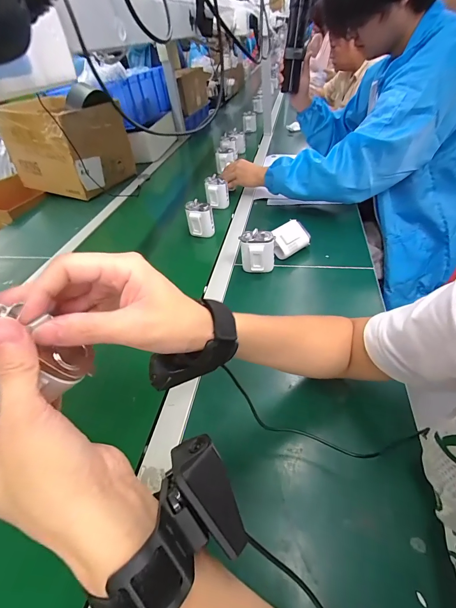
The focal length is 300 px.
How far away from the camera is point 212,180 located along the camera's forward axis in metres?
0.86

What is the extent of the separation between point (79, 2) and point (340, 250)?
58.7cm

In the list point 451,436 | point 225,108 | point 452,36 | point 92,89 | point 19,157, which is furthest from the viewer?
point 225,108

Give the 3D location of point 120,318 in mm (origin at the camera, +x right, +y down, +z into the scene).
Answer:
(-72, 9, 202)

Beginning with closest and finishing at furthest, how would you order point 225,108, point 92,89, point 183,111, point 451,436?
point 451,436, point 92,89, point 183,111, point 225,108

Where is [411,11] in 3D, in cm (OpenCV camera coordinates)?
(41.1, -65.3, 64.8)

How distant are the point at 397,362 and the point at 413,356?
0.066ft

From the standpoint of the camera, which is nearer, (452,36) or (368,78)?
(452,36)

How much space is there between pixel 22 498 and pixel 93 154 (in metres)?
1.14

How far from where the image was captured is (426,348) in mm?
283

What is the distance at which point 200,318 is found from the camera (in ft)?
0.77

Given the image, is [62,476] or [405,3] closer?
[62,476]

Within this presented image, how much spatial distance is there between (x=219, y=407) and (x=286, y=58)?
3.195 feet

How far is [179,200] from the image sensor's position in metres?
1.28

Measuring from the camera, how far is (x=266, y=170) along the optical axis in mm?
846

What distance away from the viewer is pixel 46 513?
14.6 centimetres

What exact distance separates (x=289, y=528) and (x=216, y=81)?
2515mm

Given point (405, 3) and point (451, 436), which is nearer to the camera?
point (451, 436)

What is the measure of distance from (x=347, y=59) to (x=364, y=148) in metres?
1.11

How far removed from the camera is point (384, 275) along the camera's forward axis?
0.86 metres

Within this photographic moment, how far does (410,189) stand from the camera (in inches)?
30.74

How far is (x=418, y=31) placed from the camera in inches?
25.31

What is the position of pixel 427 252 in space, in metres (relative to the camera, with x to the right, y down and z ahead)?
(0.571, -0.147, 0.845)
